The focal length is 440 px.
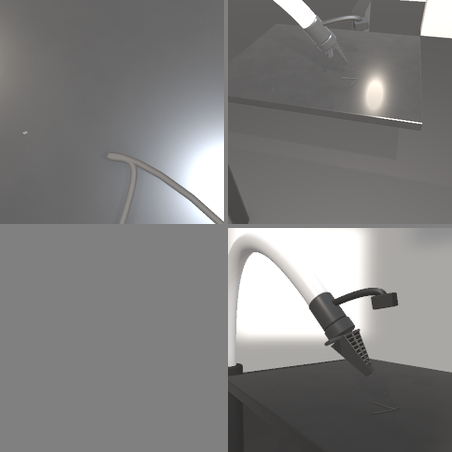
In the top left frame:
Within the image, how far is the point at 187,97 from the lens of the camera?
19.7 cm

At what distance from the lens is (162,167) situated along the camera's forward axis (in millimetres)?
195

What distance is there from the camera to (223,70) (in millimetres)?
194

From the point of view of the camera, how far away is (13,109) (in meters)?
0.222

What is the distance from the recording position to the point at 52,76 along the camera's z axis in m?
0.218

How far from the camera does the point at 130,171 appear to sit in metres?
0.198

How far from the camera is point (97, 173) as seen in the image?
0.204 metres
